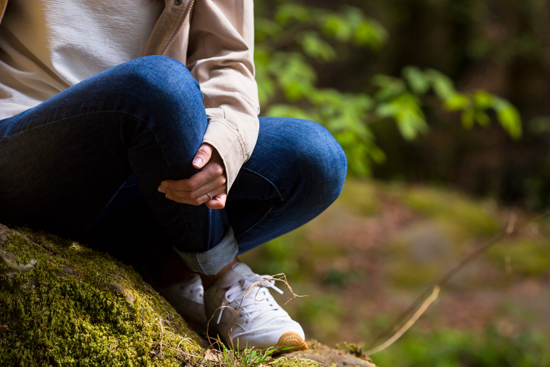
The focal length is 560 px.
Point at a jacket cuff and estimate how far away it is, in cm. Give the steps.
Position in the image: (230, 141)
Endpoints: (219, 108), (236, 178)
Size in the image = √((236 - 219)² + (178 - 108)²) = 72 px
Actual size ≈ 10.5 cm
Distance = focal length × actual size / size in the image = 560 × 10.5 / 72 = 81.7 cm
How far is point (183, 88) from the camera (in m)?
0.791
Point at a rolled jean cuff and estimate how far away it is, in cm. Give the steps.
Position in the image: (212, 256)
Endpoints: (187, 266), (238, 245)
Size in the image = √((238 - 187)² + (266 - 245)²) = 55 px
Actual size ≈ 9.0 cm
Distance = focal length × actual size / size in the image = 560 × 9.0 / 55 = 91.6 cm
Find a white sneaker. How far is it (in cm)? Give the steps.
Position in the image: (252, 312)
Endpoints: (214, 283), (302, 349)
Size in the image = √((302 - 214)² + (349 - 283)²) = 110 px
Actual size ≈ 17.9 cm
Distance = focal length × actual size / size in the image = 560 × 17.9 / 110 = 91.1 cm
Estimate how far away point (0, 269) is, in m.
0.765
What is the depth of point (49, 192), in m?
0.827
